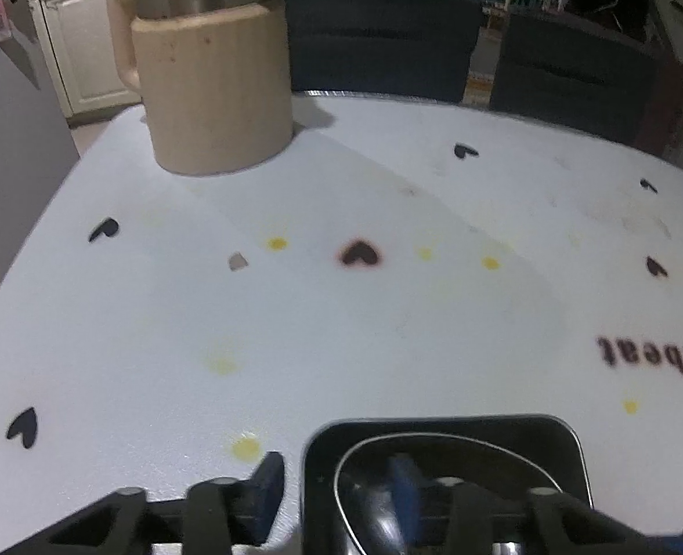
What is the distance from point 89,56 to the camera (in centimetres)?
172.1

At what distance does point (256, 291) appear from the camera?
283mm

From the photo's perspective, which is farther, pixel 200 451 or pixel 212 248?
pixel 212 248

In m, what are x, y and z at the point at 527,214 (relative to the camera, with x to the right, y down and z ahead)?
(0.162, -0.061, 0.358)

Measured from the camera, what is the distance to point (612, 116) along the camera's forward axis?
30.37 inches

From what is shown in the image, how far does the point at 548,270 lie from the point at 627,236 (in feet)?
0.421

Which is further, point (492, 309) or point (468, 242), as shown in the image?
point (468, 242)

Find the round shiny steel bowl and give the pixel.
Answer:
[379,513]

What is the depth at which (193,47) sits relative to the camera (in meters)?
0.283

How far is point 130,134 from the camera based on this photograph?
43.3 centimetres

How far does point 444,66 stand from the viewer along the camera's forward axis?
0.756 meters

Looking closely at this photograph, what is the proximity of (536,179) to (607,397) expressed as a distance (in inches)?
9.26

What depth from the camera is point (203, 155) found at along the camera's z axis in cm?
35.6

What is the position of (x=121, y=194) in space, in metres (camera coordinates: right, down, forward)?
(-0.197, -0.083, 0.357)

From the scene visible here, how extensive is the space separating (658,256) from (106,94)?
2383mm

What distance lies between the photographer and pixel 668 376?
0.256 meters

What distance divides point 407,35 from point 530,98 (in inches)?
10.80

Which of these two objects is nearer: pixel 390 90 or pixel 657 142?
pixel 390 90
